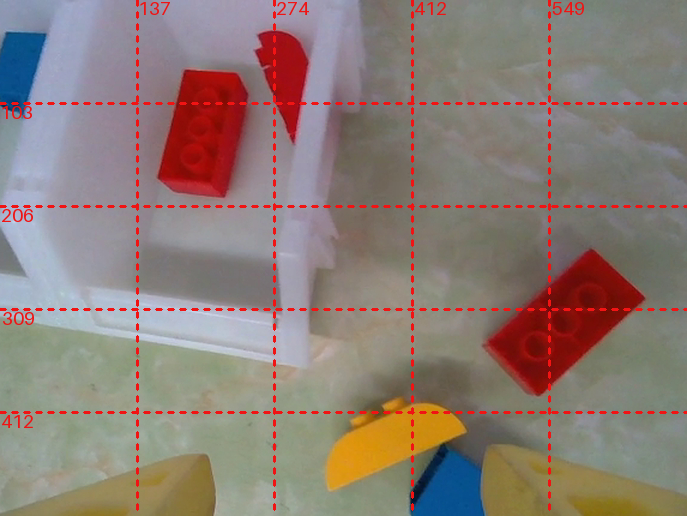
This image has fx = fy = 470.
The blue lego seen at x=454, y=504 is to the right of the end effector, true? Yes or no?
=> Yes.
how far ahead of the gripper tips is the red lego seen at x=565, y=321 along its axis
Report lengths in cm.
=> 11.4 cm.
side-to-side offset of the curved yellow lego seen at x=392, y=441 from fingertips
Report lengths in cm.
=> 2.1 cm to the right.
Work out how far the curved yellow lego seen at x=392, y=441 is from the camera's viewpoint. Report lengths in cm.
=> 19.8 cm.
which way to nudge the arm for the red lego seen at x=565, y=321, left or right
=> Right.
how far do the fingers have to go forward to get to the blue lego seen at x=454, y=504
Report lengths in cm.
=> 6.7 cm.
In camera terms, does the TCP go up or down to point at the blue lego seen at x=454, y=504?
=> Down.
